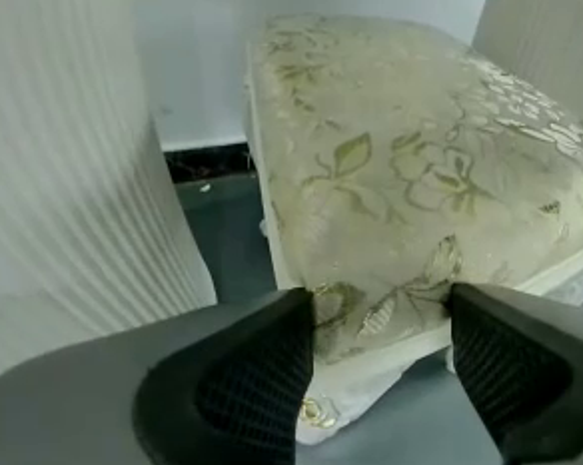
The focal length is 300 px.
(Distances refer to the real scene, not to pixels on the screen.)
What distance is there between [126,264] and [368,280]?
22.7 cm

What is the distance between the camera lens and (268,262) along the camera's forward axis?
610 millimetres

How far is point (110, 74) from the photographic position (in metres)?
0.204

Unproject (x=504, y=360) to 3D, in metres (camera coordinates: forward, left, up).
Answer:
(0.066, -0.051, -0.037)

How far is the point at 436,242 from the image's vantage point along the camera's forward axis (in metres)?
0.097

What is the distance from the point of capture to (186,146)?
66.4cm

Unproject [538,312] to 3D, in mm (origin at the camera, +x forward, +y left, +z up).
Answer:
(61, -59, -24)

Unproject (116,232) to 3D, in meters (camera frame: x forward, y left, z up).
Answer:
(0.242, 0.138, -0.005)

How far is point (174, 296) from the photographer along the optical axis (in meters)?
0.363

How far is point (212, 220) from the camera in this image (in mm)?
670

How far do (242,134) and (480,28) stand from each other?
20.69 inches

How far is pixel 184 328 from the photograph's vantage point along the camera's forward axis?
78mm

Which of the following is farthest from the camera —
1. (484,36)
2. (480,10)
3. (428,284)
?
(480,10)

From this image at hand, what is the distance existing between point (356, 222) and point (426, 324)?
0.044m

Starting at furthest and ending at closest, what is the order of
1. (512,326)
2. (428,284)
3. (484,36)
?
(484,36) → (428,284) → (512,326)

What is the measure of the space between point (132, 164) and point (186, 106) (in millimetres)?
378

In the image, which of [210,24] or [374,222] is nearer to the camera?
[374,222]

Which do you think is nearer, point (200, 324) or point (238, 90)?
point (200, 324)

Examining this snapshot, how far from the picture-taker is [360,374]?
110 mm

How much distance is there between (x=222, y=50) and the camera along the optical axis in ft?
1.625

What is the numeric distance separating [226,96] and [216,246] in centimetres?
29.7

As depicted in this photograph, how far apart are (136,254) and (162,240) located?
0.059 meters

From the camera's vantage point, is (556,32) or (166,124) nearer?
(556,32)
